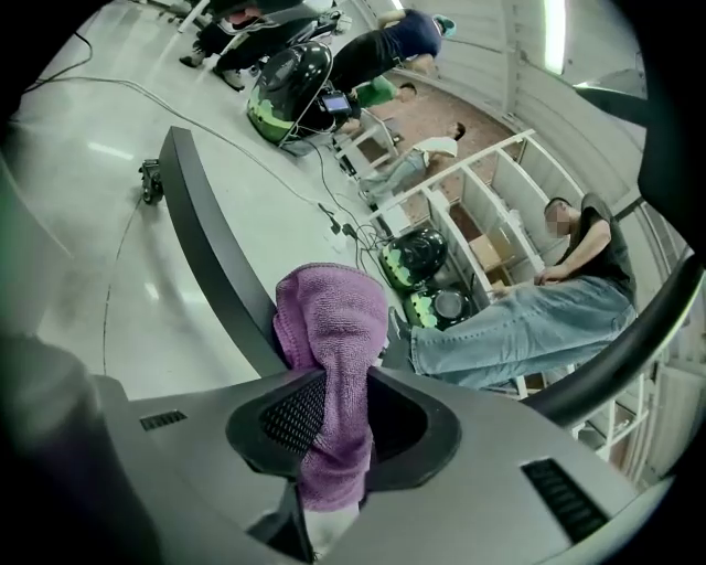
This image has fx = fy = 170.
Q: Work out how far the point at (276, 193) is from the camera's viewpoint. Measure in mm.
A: The point at (276, 193) sits about 427mm away.
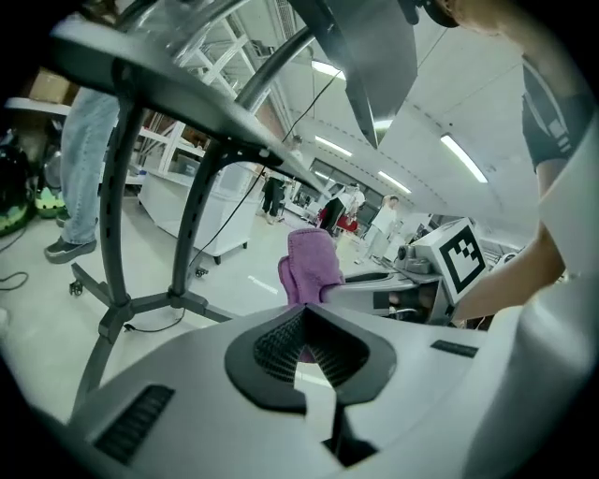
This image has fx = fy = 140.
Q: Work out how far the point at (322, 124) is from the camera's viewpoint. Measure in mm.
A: The point at (322, 124) sits about 3353mm away.
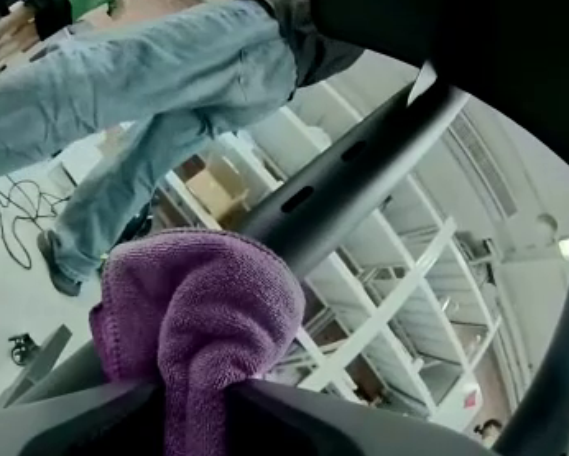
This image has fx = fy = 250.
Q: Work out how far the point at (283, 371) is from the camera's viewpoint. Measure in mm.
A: The point at (283, 371) sits about 1808mm away.
